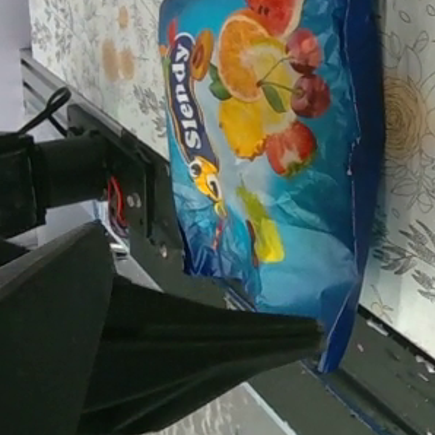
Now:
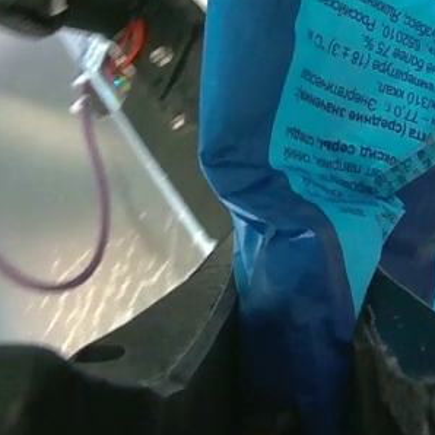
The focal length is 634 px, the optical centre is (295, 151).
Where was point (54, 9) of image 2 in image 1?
[34, 199]
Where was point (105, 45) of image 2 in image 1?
[105, 203]
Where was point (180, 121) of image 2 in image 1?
[165, 250]
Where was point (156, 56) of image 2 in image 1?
[131, 202]
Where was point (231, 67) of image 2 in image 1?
moved
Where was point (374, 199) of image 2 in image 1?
moved
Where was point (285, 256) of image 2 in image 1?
moved
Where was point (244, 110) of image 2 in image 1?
moved
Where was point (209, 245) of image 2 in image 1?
hidden
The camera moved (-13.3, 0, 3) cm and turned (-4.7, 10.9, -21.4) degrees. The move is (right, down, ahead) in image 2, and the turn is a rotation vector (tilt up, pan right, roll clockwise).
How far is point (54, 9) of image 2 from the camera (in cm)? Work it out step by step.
Match in image 1: (34, 199)
Lens distortion: small
Corrected for the turn = (34, 199) rotated by (4.7, -10.9, 21.4) degrees = (-109, 17)
Parallax in x = -109 - 54 = -163 px
Pixels from centre = -109 - 295 = -404 px
Depth = (focal length × move right - pixels from centre × move ahead) / parallax = (634 × (-13.3) - (-404) × 3) / (-163) = (-8432.2 - (-1212)) / (-163) = -7220.2 / (-163) = 44.3 cm
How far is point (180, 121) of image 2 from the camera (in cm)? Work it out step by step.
Match in image 1: (165, 250)
Lens distortion: small
Corrected for the turn = (165, 250) rotated by (4.7, -10.9, 21.4) degrees = (17, 123)
Parallax in x = 17 - 180 = -163 px
Pixels from centre = 17 - 295 = -278 px
Depth = (focal length × move right - pixels from centre × move ahead) / parallax = (634 × (-13.3) - (-278) × 3) / (-163) = (-8432.2 - (-834)) / (-163) = -7598.2 / (-163) = 46.6 cm
